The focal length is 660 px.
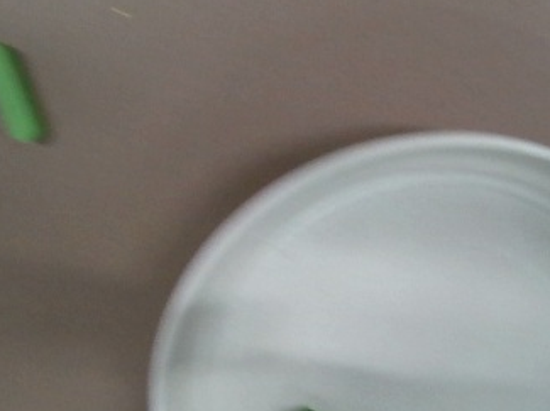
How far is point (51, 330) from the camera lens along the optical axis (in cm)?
25.1

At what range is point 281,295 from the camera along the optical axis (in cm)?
23.4

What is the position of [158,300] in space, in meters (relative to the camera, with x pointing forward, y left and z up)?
(0.244, 0.042, -0.035)

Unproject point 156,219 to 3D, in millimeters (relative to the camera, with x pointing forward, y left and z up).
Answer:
(236, 41, -5)

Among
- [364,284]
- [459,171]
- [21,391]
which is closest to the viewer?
[459,171]

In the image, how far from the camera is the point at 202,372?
0.775ft

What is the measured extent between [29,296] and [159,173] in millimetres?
69

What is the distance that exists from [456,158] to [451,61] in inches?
1.34

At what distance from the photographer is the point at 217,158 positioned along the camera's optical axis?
22.9 centimetres

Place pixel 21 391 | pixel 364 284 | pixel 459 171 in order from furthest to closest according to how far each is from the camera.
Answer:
pixel 21 391
pixel 364 284
pixel 459 171

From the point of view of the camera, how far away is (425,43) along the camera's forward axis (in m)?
0.214

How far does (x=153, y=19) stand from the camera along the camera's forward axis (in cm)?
21.9

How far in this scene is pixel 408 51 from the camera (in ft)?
0.707

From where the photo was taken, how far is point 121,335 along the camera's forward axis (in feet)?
0.818

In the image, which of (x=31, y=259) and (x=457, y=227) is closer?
(x=457, y=227)

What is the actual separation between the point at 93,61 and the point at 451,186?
0.413ft

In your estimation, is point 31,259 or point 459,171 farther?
point 31,259

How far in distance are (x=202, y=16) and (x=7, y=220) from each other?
0.100m

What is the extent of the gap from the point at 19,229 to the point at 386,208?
5.12 inches

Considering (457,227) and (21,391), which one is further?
(21,391)

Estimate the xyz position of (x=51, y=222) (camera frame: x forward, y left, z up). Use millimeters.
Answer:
(240, 78, -6)

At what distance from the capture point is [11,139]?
0.765 feet

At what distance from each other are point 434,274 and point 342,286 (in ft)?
0.108
